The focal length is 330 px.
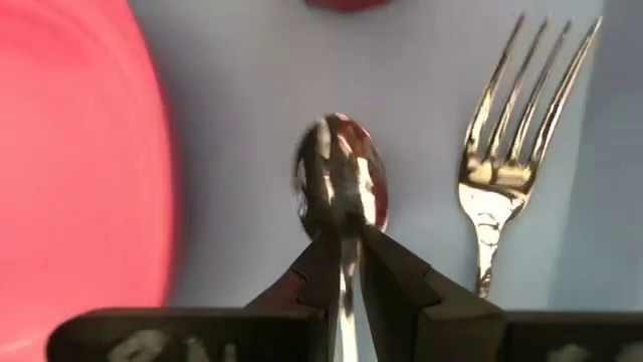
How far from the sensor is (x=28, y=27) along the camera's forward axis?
141 mm

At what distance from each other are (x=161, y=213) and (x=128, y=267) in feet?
0.087

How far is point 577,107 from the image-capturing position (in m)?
0.105

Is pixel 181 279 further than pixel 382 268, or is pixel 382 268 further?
pixel 181 279

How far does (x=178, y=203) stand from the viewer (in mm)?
138

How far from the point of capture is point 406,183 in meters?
0.119

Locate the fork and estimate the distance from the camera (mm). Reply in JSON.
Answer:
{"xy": [503, 172], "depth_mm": 111}

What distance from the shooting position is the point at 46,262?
0.139 m

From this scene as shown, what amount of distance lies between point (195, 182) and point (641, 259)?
152mm

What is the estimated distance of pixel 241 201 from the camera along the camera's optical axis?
13.3cm

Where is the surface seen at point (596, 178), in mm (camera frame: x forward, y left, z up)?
(103, -88, 1)

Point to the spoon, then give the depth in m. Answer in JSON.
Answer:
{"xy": [340, 186], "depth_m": 0.107}

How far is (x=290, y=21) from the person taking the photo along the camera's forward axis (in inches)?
4.99

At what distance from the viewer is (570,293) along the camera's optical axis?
10.7 centimetres

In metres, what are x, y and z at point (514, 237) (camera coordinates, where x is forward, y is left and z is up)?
(0.111, -0.067, -0.019)

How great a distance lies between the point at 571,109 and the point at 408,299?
0.090 meters

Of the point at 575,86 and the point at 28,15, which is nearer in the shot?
the point at 575,86

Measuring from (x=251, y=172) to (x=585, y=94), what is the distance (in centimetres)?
11.9

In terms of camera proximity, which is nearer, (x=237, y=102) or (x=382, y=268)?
(x=382, y=268)
